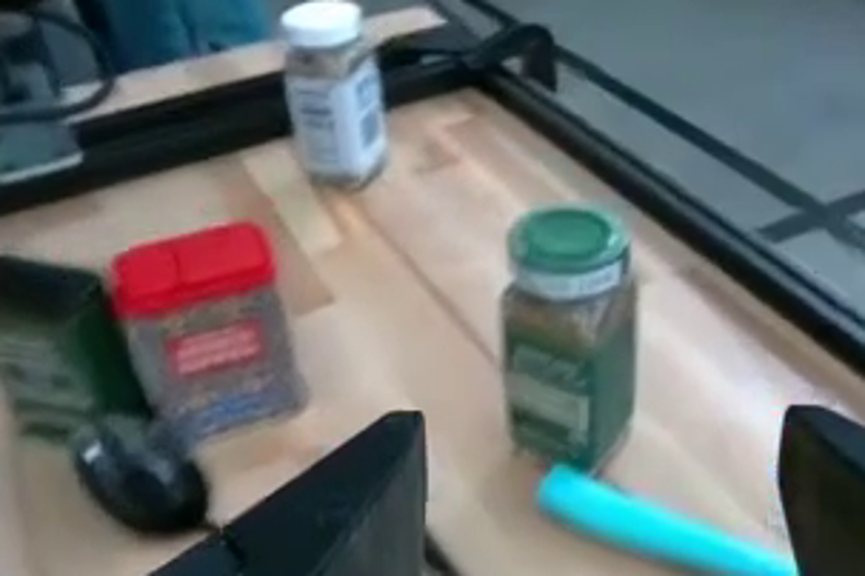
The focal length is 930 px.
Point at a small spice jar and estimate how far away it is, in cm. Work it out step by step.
Location: (201, 309)
Edge pixels: (183, 237), (229, 429)
Apparent size = √((229 - 183)² + (429 - 237)²) = 197 px
Real size ≈ 8.7 cm
Depth = focal length · real size / apparent size = 930 · 8.7 / 197 = 41.1 cm
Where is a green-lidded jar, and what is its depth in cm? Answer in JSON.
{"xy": [569, 297], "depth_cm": 33.4}
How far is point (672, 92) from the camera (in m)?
2.684
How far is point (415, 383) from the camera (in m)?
0.440
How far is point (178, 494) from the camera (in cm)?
36.9
